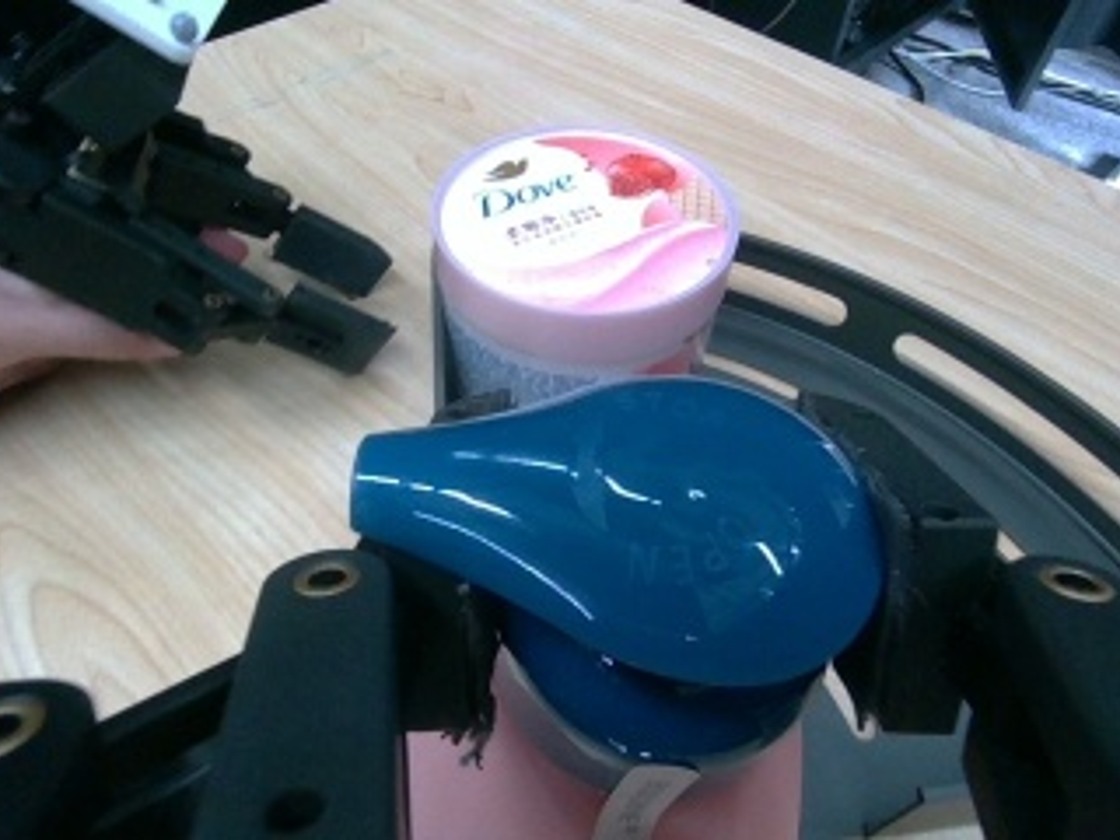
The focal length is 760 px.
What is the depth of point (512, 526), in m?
0.076
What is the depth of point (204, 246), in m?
0.229
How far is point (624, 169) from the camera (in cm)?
25.2
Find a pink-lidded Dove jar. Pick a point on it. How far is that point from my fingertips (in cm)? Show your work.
Where the fingertips would meet: pixel (636, 463), depth ≈ 11.2 cm
Pink-lidded Dove jar: pixel (586, 218), depth ≈ 23.3 cm
Forward = object depth − fingertip depth = 23.3 − 11.2 = 12.1 cm
Right of the fingertips ≈ -0.6 cm
Down from the fingertips ≈ -6.8 cm
Distance = √(forward² + right² + down²) = √(12.1² + (-0.6)² + (-6.8)²) = 13.9 cm
